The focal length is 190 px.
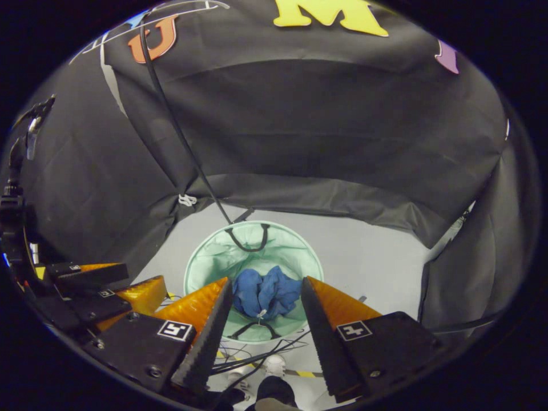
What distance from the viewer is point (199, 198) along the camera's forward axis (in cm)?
107.9

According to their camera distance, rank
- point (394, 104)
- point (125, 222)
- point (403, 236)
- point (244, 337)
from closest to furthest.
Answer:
point (244, 337), point (394, 104), point (125, 222), point (403, 236)

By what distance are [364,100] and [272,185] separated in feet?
2.234

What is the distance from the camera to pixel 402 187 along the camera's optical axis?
0.808 m

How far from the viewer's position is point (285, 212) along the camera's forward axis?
119.6cm

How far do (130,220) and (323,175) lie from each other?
1139 mm

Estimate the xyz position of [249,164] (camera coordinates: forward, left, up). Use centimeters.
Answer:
(86.4, 11.7, 22.6)

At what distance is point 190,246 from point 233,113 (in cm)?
80.8

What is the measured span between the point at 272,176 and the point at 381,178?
1.865 feet

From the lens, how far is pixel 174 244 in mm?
947

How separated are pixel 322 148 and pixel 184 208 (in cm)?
88.9

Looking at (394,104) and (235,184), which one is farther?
(235,184)

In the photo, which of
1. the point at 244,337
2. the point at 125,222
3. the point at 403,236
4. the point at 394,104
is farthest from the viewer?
the point at 403,236

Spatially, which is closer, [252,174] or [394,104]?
[394,104]

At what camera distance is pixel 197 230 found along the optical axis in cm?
100.0

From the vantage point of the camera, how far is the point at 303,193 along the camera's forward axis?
3.379 ft

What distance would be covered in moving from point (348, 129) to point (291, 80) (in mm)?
293

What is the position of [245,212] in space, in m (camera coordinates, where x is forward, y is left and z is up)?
(1.118, 0.178, -0.046)

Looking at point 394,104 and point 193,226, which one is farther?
point 193,226

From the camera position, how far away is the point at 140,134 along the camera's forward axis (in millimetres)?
710

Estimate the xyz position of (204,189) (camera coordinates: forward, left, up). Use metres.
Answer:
(1.013, 0.406, 0.110)

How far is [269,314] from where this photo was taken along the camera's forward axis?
0.384 m

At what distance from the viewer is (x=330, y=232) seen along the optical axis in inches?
42.24
